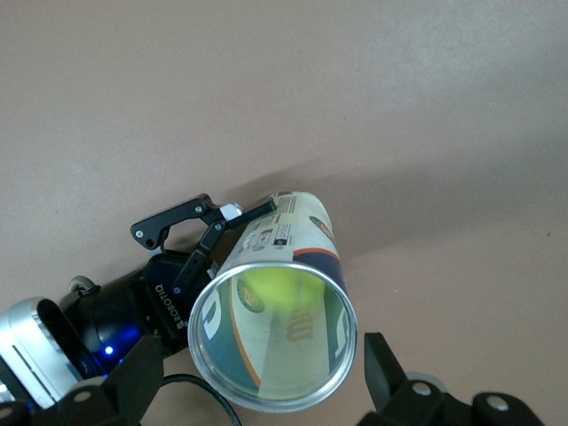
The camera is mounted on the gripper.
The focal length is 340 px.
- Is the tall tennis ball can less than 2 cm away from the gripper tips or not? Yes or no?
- no
